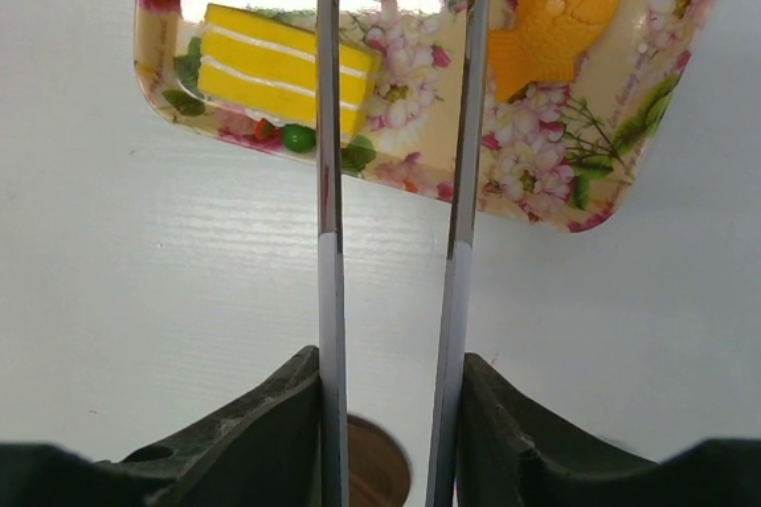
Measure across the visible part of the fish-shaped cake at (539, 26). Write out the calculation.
Real size ≈ 2.9 cm
Edges: (516, 12), (582, 52)
Apparent size = √((582 − 516)² + (52 − 12)²) = 77 px
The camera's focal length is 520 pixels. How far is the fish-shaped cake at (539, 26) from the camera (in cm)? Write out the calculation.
Depth = focal length × real size ÷ apparent size = 520 × 2.9 ÷ 77 = 19.6 cm
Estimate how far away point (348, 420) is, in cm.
29.6
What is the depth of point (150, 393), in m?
0.301
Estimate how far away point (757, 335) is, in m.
0.255
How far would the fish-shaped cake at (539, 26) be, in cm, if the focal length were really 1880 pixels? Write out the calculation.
Depth = focal length × real size ÷ apparent size = 1880 × 2.9 ÷ 77 = 70.8 cm
